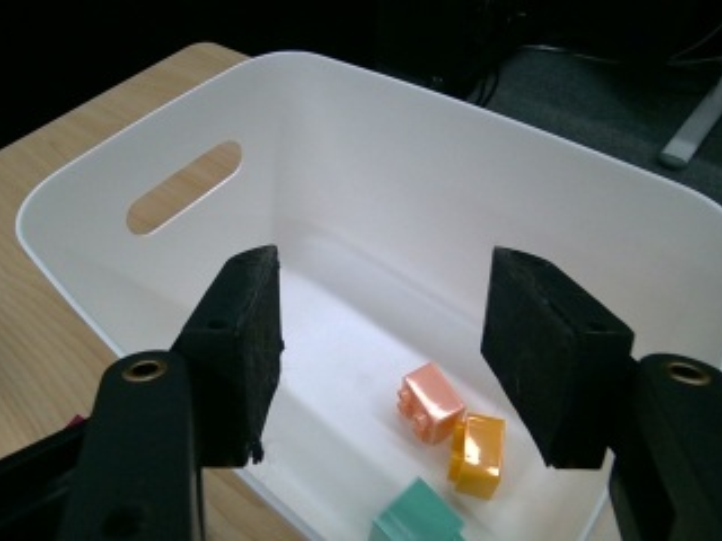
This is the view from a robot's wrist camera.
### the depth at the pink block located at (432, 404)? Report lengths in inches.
10.2 in

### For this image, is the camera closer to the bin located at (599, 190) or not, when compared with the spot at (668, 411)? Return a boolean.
false

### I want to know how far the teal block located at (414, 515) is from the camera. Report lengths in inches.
8.9 in

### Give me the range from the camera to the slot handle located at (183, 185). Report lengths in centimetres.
44.0 cm

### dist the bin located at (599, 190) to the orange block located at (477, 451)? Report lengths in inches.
5.2 in

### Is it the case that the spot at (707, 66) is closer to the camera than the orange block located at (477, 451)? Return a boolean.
false

